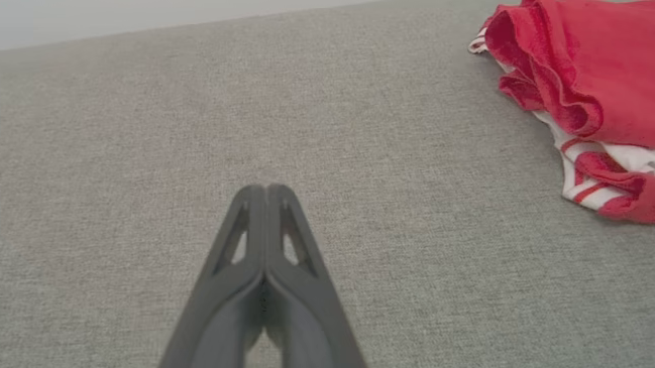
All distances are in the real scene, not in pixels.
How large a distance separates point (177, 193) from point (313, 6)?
46.0 centimetres

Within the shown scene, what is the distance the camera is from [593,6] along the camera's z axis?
29.6 centimetres

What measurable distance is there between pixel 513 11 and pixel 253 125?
0.160m

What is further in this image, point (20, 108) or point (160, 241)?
point (20, 108)

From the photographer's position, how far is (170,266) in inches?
8.52

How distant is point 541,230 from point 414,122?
86 mm

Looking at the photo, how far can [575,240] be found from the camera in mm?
225

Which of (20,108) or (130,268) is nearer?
(130,268)

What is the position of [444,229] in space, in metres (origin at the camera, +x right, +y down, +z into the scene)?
(0.050, 0.019, 0.230)

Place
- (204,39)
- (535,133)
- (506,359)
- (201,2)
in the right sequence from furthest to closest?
(201,2) > (204,39) > (535,133) > (506,359)

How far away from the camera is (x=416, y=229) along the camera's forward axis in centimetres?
23.0

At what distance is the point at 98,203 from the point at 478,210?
18.1 cm

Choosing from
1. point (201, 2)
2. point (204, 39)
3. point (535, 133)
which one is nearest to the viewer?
point (535, 133)

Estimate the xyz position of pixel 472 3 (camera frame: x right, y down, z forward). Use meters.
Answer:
(0.123, -0.153, 0.425)

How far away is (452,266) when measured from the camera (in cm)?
21.7

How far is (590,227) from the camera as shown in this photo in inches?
9.05

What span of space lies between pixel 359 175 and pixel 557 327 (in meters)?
0.101

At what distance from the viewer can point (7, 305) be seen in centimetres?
20.4

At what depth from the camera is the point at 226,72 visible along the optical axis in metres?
0.330

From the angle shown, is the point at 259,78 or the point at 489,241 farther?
the point at 259,78

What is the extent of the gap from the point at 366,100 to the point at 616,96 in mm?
123

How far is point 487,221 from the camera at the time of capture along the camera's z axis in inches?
9.13

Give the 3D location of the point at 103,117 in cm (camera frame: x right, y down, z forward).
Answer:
(-14.0, -4.0, 29.5)
